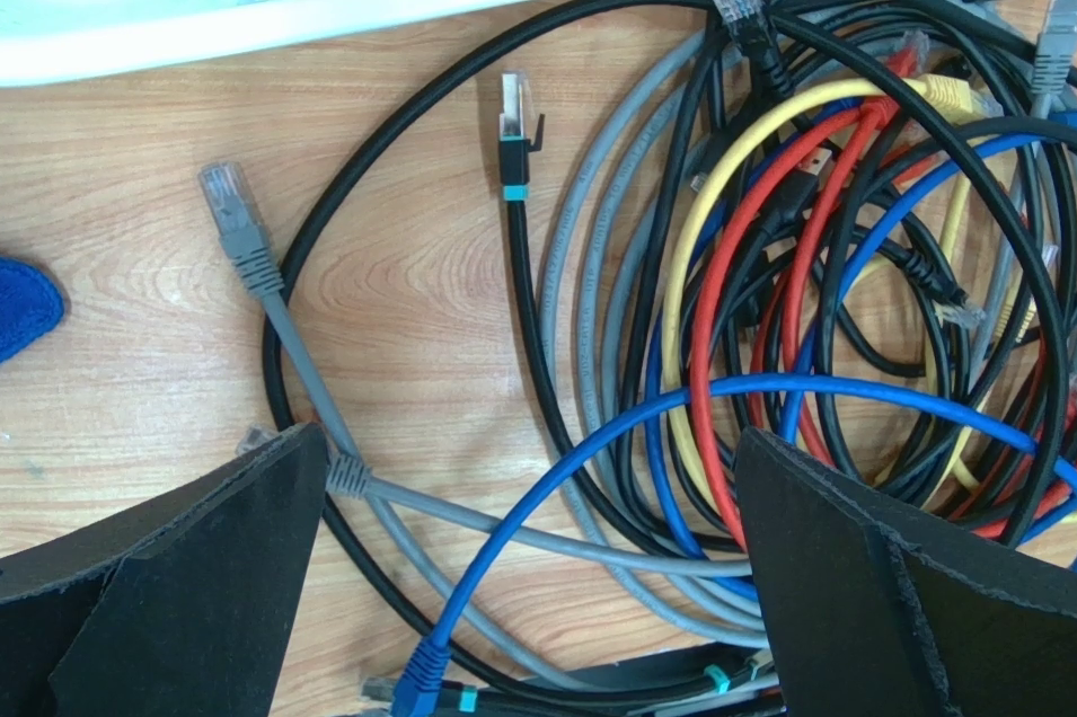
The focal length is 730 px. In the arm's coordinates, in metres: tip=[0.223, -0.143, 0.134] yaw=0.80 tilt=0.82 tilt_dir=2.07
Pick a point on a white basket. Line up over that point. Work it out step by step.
White basket: at (130, 27)
Going straight down, the gripper lands at: (428, 370)
Error right in the image ~ -0.078 m
Error up in the image ~ 0.089 m
Image right, in the arm's axes = (cos(yaw), sin(yaw)) = (cos(0.80), sin(0.80)) = (0.697, 0.717)
Image up, in the arm's axes = (-sin(yaw), cos(yaw)) = (-0.717, 0.697)
Move = error right * image right + error up * image up = -0.078 * (0.697, 0.717) + 0.089 * (-0.717, 0.697) = (-0.118, 0.006) m
Target = tip + move = (0.223, -0.143) + (-0.118, 0.006) = (0.105, -0.137) m
Distance to move = sqrt((-0.118)**2 + 0.006**2) = 0.118 m
Lined up already (within 0.02 m)? 0.118 >= 0.02, so no
